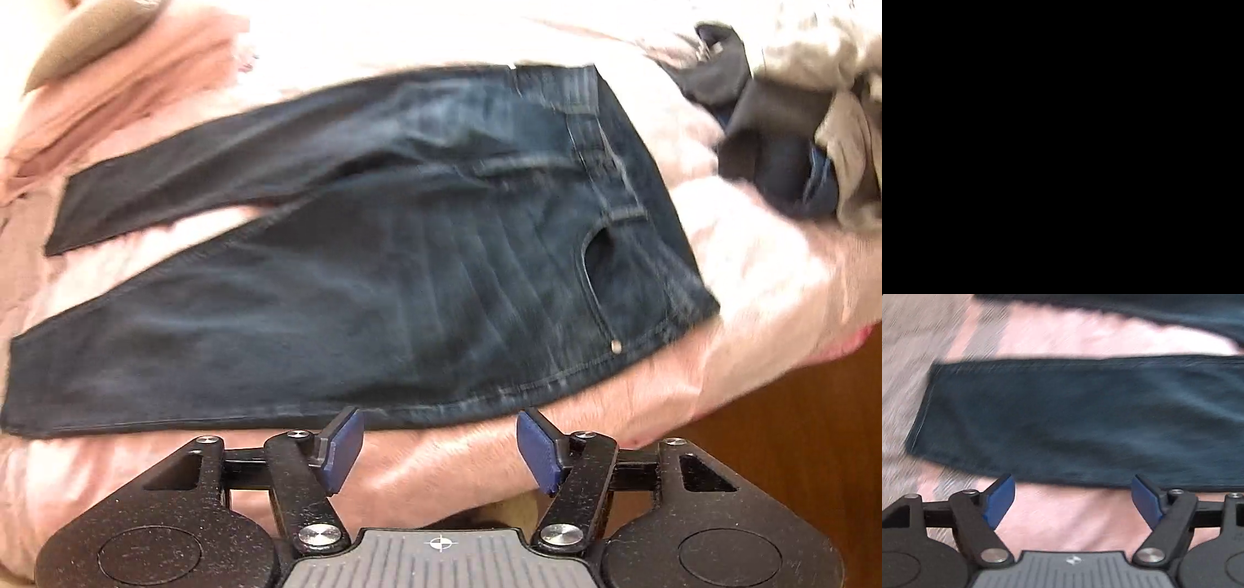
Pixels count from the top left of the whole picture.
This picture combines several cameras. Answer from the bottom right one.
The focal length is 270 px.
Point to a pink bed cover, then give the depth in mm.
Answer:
(1074, 523), 313 mm

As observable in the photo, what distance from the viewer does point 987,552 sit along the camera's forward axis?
66 millimetres

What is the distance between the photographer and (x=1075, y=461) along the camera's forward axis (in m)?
0.333

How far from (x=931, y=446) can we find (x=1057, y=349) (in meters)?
0.241

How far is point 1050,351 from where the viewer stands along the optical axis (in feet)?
1.306

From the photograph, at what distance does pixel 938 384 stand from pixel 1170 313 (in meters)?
0.416

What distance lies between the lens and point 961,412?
371 millimetres

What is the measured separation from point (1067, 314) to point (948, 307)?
0.810 feet

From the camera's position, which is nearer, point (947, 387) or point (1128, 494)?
point (1128, 494)

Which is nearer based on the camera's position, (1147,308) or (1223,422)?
(1223,422)

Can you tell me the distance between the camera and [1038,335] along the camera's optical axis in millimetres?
416

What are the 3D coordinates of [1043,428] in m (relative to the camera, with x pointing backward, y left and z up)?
(-0.352, 0.026, 0.016)

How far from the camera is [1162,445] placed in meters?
0.328

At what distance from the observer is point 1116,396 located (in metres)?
0.358

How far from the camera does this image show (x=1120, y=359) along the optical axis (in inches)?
14.82

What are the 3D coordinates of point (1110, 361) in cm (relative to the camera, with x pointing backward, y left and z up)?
(-37.6, -6.9, 11.5)

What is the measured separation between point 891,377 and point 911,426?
12.5 centimetres
